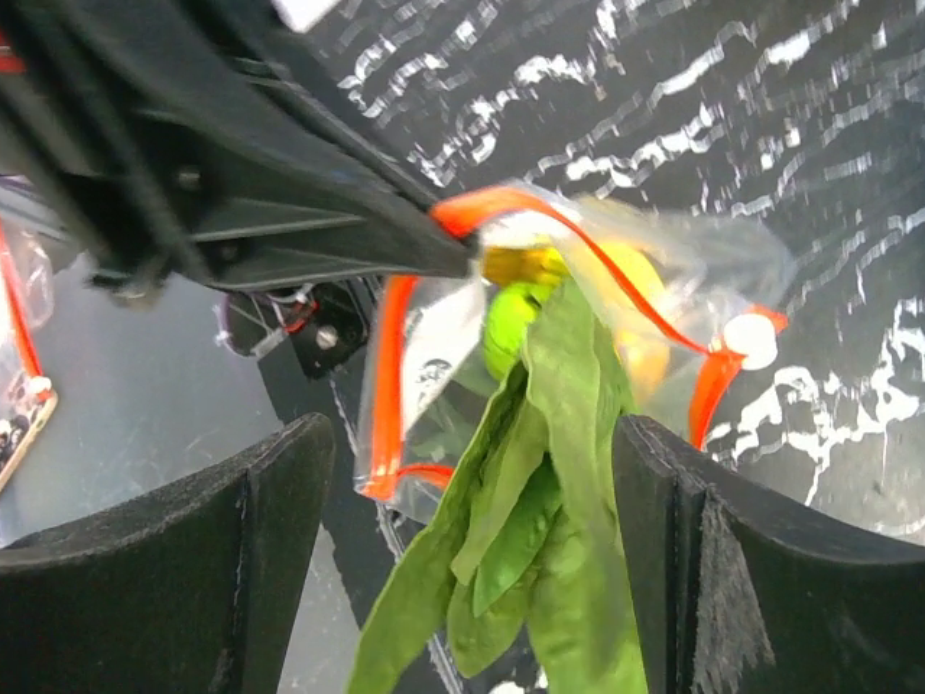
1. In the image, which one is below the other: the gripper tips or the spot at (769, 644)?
the spot at (769, 644)
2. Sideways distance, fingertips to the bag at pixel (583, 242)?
0.03 m right
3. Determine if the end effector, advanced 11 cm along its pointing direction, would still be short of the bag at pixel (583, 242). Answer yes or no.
no
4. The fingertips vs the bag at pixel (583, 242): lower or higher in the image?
lower
